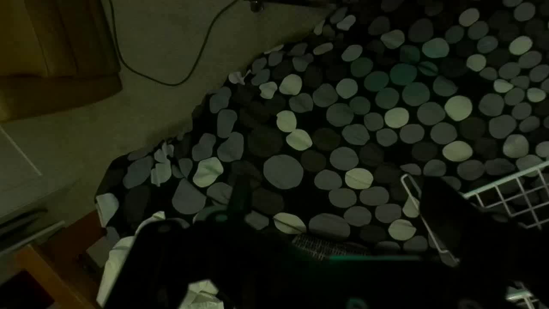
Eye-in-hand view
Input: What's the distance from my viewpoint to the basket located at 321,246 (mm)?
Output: roughly 638 millimeters
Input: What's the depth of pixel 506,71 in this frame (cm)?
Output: roughly 55 centimeters
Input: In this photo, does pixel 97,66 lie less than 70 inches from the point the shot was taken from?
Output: yes
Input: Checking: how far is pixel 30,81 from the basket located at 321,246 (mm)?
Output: roughly 1158 millimeters
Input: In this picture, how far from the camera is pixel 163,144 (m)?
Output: roughly 0.97 meters
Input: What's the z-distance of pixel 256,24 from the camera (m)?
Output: roughly 1.32 meters
